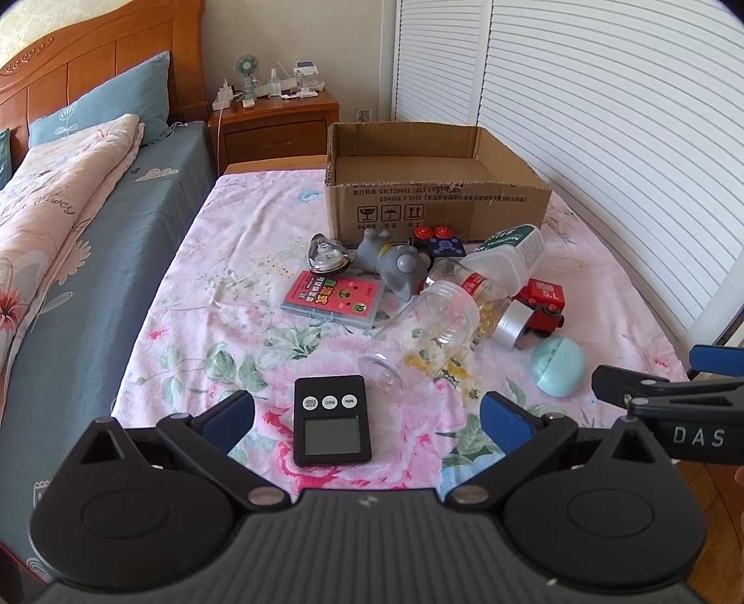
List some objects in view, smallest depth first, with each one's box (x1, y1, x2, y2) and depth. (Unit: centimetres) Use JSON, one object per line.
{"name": "black digital timer", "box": [293, 375, 372, 466], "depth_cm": 22.9}
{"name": "clear plastic jar", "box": [359, 281, 480, 396], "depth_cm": 23.9}
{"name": "clear plastic jar", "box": [426, 258, 533, 348], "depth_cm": 25.8}
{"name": "white plastic bottle", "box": [461, 224, 545, 296], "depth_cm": 27.2}
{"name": "red toy truck", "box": [514, 278, 565, 337], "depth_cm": 28.5}
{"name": "gray elephant toy", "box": [352, 229, 429, 302], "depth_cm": 29.6}
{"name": "cardboard box", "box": [326, 122, 551, 246], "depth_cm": 47.3}
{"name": "wooden nightstand", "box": [208, 90, 339, 175], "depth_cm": 108.0}
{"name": "white plastic bottle", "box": [268, 67, 281, 97], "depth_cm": 115.0}

